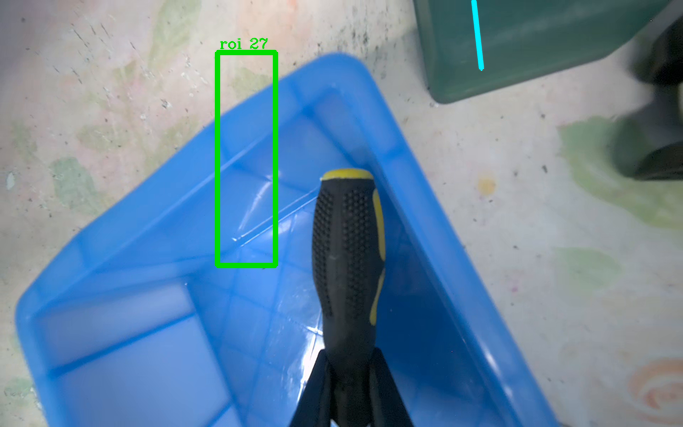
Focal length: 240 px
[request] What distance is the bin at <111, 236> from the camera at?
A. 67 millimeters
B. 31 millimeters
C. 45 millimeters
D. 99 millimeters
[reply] A. 67 millimeters
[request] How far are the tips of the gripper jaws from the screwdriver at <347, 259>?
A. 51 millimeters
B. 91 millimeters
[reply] A. 51 millimeters
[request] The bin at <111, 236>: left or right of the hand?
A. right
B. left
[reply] B. left
